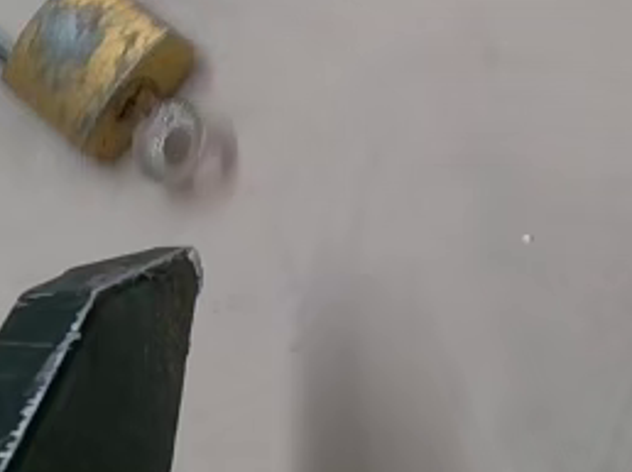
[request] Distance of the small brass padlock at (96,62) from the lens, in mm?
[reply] Approx. 157 millimetres
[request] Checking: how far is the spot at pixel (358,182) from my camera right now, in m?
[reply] Approx. 0.139 metres
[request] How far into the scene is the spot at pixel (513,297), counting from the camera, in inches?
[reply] Approx. 4.9 inches
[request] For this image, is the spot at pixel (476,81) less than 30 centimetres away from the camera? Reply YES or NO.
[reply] YES
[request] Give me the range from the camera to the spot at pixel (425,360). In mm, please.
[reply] Approx. 125 millimetres
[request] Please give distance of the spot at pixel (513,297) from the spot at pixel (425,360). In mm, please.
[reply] Approx. 14 millimetres
